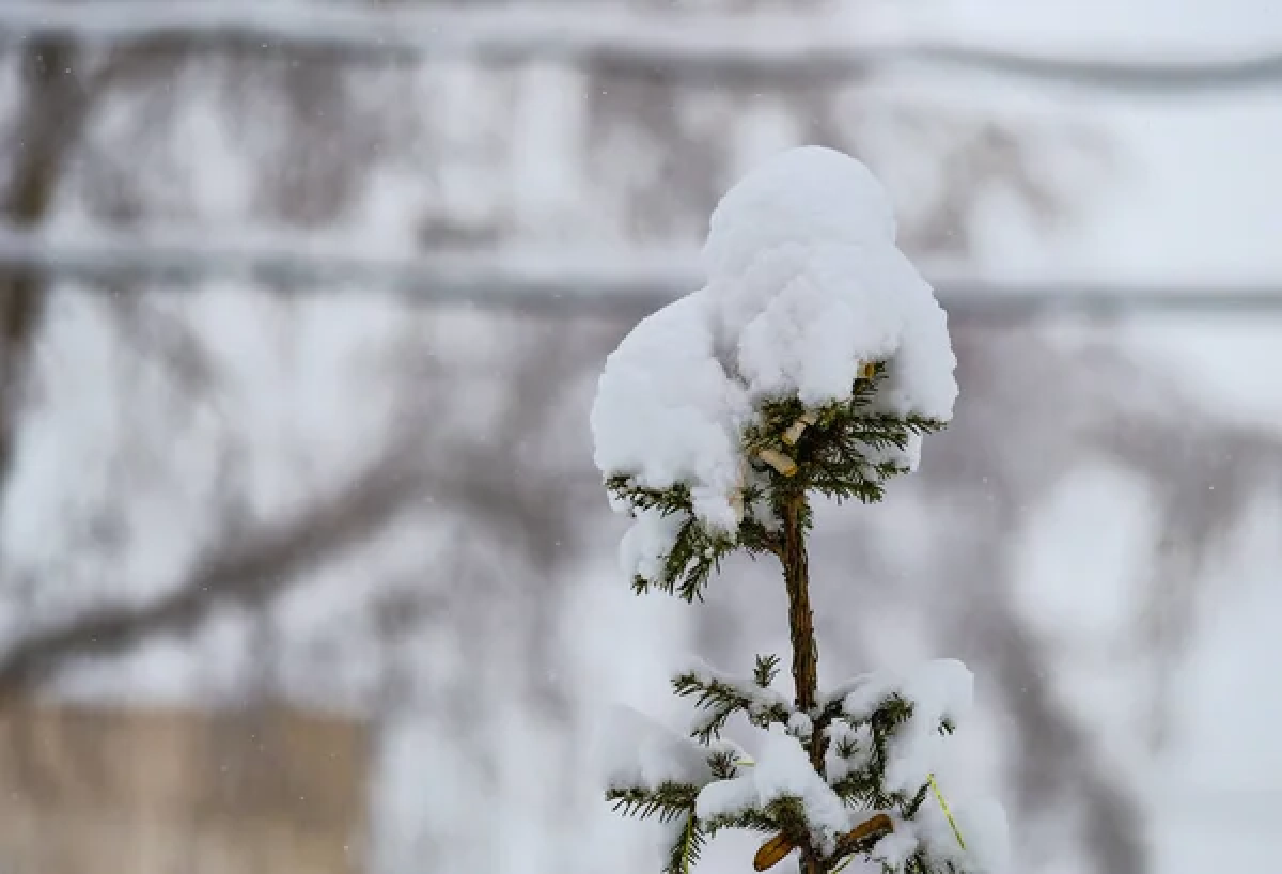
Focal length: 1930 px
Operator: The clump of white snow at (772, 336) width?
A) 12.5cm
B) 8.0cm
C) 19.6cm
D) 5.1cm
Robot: C
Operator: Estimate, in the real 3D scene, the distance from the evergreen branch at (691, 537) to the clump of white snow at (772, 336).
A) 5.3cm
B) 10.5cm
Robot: B
